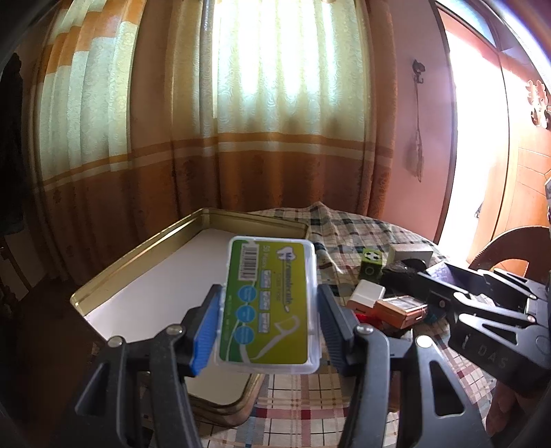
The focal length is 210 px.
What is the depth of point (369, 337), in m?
0.068
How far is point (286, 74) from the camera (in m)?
0.558
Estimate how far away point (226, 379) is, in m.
0.142
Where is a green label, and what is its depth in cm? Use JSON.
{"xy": [264, 324], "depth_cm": 9.5}
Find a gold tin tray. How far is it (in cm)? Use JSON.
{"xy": [142, 258], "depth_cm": 24.0}
